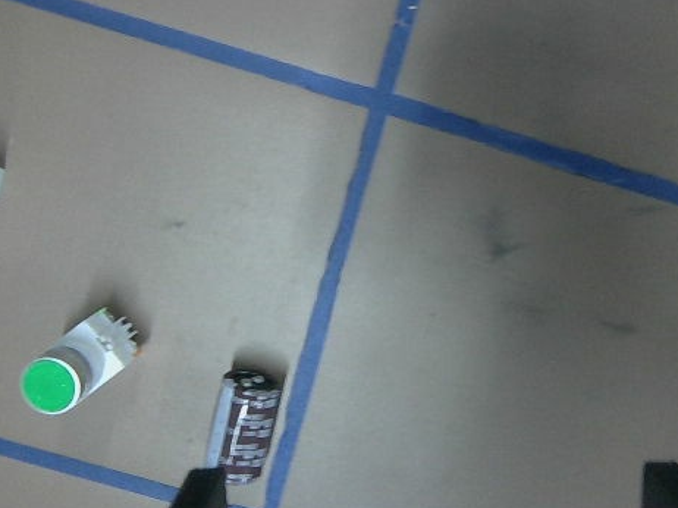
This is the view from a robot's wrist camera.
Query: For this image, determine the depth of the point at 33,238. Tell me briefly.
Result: 14.9 inches.
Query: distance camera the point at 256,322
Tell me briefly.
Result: 14.9 inches, roughly.
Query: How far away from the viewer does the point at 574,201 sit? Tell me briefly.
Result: Depth: 14.0 inches.
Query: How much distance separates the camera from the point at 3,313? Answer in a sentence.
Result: It's 15.3 inches away.
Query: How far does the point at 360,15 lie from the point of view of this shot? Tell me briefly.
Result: Estimated at 13.6 inches.
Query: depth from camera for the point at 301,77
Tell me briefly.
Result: Roughly 13.8 inches from the viewpoint.
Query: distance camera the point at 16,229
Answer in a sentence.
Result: I'd say 14.9 inches.
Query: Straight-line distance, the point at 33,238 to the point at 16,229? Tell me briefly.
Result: Looks like 0.4 inches.
